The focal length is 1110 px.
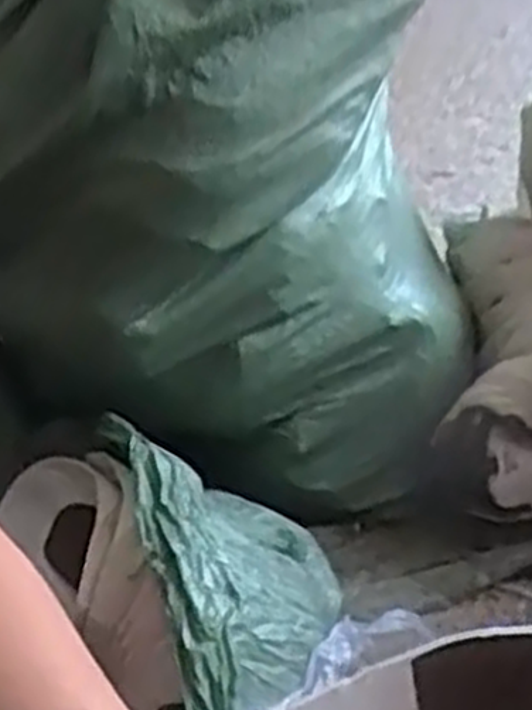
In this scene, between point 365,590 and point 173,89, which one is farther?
point 365,590

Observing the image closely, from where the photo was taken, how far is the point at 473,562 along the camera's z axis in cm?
105.0

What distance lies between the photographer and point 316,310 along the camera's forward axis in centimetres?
98.4

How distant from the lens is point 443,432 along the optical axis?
107.1cm

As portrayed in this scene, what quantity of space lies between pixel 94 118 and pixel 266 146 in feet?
0.445

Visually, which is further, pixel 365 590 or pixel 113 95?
pixel 365 590

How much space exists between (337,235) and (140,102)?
225 mm

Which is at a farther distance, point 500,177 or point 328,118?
point 500,177

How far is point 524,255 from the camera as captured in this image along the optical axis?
44.49 inches

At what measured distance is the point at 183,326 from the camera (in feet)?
3.087

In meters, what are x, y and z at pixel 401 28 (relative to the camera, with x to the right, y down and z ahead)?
(0.110, -0.270, 0.969)

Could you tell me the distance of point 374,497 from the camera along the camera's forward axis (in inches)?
42.10

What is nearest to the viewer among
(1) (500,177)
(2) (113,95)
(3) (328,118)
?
(2) (113,95)

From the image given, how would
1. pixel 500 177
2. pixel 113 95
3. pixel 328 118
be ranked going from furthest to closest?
pixel 500 177
pixel 328 118
pixel 113 95

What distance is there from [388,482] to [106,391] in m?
0.290

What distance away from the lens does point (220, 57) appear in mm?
861

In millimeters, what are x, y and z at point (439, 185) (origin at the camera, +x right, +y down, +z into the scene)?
(244, -237, 1640)

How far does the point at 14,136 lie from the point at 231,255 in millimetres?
198

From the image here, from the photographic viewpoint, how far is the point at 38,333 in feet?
3.153

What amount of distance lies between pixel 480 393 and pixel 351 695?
64.3cm

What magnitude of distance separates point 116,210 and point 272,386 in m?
0.215

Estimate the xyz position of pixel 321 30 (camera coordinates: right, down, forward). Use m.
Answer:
(0.041, -0.249, 0.891)

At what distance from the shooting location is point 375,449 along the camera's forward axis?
3.438 ft
